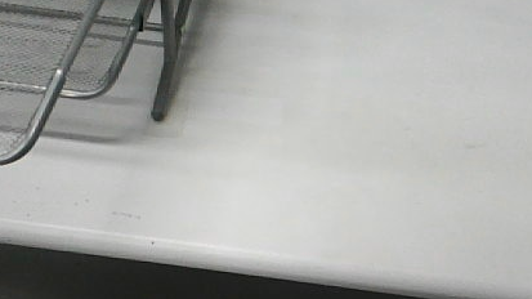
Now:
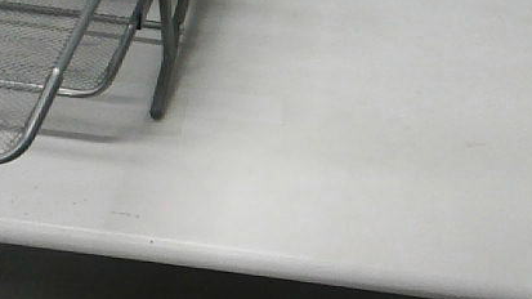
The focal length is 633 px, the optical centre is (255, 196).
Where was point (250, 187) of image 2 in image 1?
[251, 188]
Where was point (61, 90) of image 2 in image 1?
[63, 92]
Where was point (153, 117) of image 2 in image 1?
[155, 119]
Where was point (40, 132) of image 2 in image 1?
[43, 133]
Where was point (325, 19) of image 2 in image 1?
[325, 22]
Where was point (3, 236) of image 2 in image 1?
[5, 237]
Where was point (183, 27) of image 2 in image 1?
[184, 29]
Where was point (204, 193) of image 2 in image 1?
[205, 195]
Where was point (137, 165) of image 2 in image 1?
[138, 166]
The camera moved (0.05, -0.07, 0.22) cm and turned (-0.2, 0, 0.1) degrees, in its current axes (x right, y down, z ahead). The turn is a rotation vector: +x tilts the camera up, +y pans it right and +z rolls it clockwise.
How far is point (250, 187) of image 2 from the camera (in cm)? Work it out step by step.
Same point in image 1: (251, 188)
Lens distortion: small
Corrected for the turn = (251, 188) rotated by (0.2, 0, -0.1) degrees = (251, 186)
Disparity in x = 251 - 250 = 1 px, too small to triangulate
Depth by eye: about 45.9 cm
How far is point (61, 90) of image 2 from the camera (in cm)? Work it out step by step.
Same point in image 1: (63, 92)
Lens distortion: small
Corrected for the turn = (63, 92) rotated by (0.2, 0, -0.1) degrees = (63, 90)
Disparity in x = 63 - 61 = 2 px, too small to triangulate
Depth by eye: about 45.2 cm
